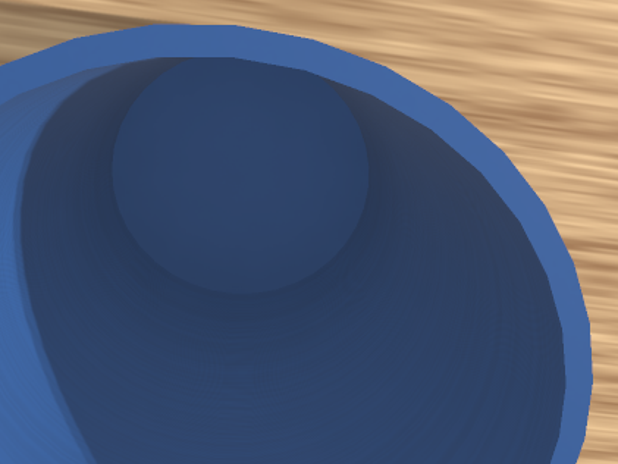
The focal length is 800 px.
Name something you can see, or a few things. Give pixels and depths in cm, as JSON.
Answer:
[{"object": "cup", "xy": [206, 310], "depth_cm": 17.0}]

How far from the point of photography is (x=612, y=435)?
0.20 meters

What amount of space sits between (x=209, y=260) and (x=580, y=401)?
10.0 centimetres

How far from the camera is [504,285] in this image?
0.334ft

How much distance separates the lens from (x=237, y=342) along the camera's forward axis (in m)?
0.16

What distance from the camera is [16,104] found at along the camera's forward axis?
0.08 meters

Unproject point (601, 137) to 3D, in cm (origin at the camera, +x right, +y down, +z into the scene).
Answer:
(6.3, -2.0, 17.1)

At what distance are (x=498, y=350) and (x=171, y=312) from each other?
0.08m

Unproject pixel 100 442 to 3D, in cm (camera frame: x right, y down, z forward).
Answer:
(-3.3, 3.3, 12.9)

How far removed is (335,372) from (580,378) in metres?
0.06

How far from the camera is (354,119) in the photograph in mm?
164

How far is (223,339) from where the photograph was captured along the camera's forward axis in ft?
0.54

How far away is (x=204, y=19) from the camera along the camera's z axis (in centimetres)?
15.9

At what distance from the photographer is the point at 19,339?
0.411 feet
